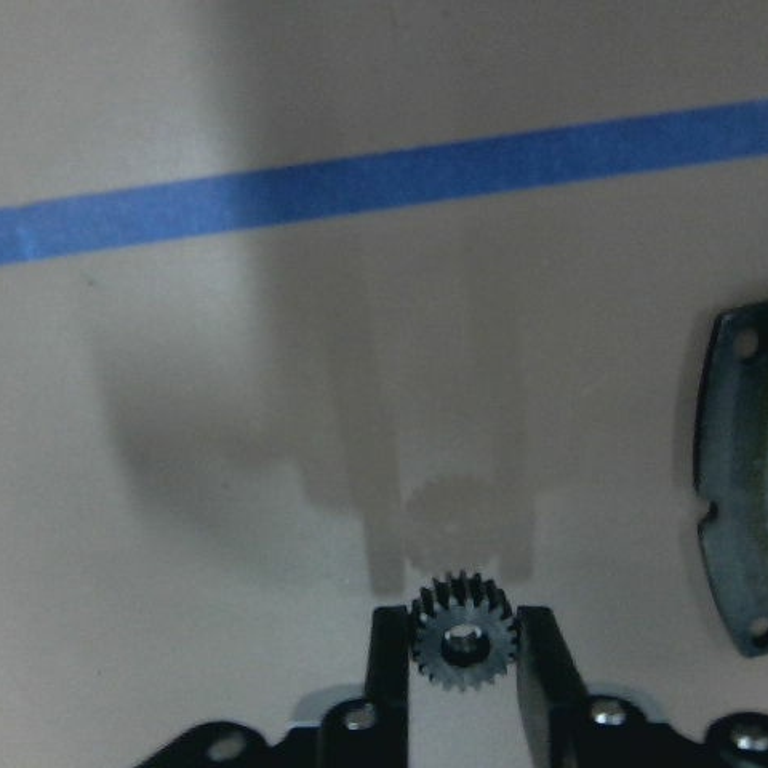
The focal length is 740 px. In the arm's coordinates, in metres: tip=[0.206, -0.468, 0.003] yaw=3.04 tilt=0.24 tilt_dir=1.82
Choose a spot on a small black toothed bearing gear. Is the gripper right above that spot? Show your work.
Small black toothed bearing gear: pixel (461, 616)
Where the gripper would land: (461, 653)
Offset right in the picture ≈ -0.002 m
Offset up in the picture ≈ 0.015 m
Picture right, in the arm's axes = (cos(yaw), sin(yaw)) = (cos(3.04), sin(3.04)) = (-0.995, 0.101)
Picture up, in the arm's axes = (-sin(yaw), cos(yaw)) = (-0.101, -0.995)
Move = offset right × picture right + offset up × picture up = -0.002 × (-0.995, 0.101) + 0.015 × (-0.101, -0.995) = (0.000, -0.015) m
New position = tip + move = (0.206, -0.468) + (0.000, -0.015) = (0.206, -0.483) m
Length of the move = √(0.000² + (-0.015)²) = 0.015 m
Lined up (within 0.02 m)? 0.015 < 0.02, so yes
